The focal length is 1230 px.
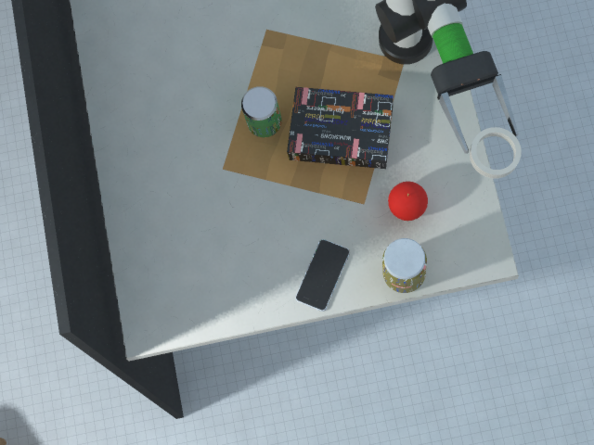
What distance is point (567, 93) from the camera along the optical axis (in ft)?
11.33

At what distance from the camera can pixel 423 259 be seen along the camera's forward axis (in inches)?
93.58

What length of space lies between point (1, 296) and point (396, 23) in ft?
4.98

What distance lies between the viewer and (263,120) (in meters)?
2.50

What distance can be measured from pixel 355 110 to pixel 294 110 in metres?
0.13

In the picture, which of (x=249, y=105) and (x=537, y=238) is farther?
(x=537, y=238)

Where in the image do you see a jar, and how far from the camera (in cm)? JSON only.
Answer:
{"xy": [404, 265], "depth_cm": 237.6}

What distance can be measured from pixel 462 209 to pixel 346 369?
2.922 ft

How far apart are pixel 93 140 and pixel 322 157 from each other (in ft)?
1.63

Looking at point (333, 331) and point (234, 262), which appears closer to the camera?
point (234, 262)

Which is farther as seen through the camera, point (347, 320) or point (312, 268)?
point (347, 320)

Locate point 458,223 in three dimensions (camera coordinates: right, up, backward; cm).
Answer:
(33.1, -0.3, -251.8)

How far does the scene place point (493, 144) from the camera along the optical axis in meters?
3.43

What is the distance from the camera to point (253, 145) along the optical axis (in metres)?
2.60

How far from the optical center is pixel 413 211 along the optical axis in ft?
8.10

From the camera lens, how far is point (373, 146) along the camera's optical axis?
2523 millimetres

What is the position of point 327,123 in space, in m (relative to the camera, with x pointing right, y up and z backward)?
(0.062, 0.204, -2.545)

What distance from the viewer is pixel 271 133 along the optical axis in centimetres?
258.4
